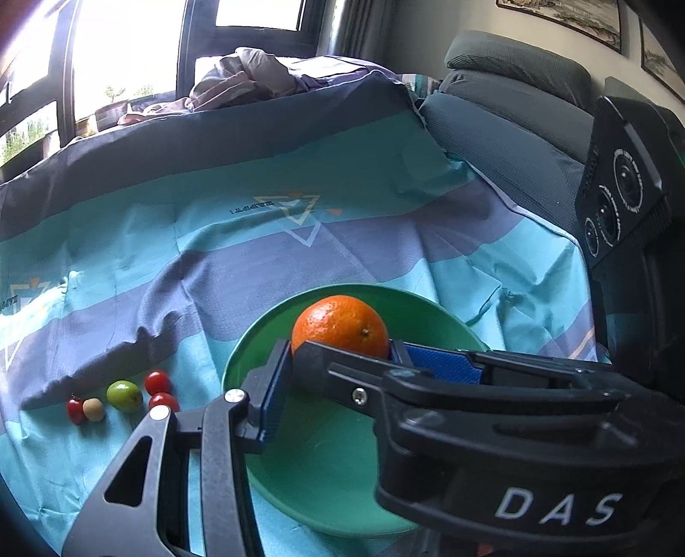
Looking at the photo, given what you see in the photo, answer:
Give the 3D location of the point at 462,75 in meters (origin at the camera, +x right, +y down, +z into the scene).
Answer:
(0.427, -0.735, 0.656)

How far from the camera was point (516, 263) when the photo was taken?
443 millimetres

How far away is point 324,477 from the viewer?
0.17 m

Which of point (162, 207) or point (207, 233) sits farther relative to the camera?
point (162, 207)

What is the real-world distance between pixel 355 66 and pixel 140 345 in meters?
0.71

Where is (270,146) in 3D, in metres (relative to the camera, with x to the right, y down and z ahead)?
(-0.160, -0.296, 0.510)

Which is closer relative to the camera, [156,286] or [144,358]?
[144,358]

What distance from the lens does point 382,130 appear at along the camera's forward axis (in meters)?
0.55

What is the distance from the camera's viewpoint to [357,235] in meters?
0.45

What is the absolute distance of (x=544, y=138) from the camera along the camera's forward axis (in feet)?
1.67

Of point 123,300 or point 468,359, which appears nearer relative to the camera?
point 468,359

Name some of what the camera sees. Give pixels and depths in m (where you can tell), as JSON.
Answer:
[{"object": "striped blue cloth", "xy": [385, 257], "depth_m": 0.412}, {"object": "pale round fruit", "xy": [93, 409]}, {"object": "green fruit", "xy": [124, 395]}]

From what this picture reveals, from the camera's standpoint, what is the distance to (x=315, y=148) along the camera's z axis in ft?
1.78

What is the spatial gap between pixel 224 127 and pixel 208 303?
1.297 feet

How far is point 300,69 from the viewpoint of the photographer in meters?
0.50

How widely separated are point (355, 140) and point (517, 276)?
0.46 m

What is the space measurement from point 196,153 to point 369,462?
587mm

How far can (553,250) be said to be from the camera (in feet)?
1.28
